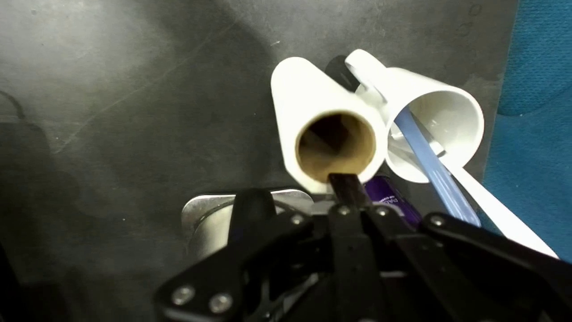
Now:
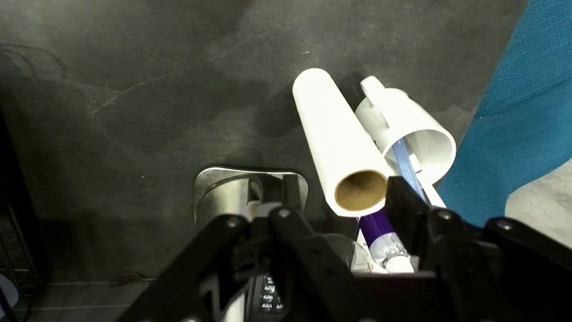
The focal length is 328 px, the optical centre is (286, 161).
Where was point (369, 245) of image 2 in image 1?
hidden
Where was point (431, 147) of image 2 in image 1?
[451, 123]
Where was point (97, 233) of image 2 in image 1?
[88, 295]
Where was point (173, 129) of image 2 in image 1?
[146, 157]
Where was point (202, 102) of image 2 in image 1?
[171, 121]
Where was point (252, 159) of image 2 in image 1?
[243, 181]
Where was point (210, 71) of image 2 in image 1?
[173, 83]
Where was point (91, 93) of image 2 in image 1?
[52, 130]
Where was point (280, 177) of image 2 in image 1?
[279, 197]
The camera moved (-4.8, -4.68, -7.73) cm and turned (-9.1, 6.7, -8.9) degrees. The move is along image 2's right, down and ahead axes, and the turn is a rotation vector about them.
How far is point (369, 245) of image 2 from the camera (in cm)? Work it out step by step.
Same point in image 1: hidden, so can't triangulate
Depth ≈ 41.3 cm
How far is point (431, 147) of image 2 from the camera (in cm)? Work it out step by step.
Same point in image 1: (451, 123)
Lens distortion: small
Without the rotation = (451, 123) rotated by (9.1, -6.7, 8.9) degrees = (417, 95)
Disparity in y = 95 − 147 = -52 px
Pixels from centre = 95 − 161 = -66 px
Depth = (focal length × move down − pixels from centre × move ahead) ÷ disparity = (328 × (-4.68) − (-66) × (-7.73)) ÷ (-52) = (-1535.04 − 510.18) ÷ (-52) = -2045.22 ÷ (-52) = 39.3 cm
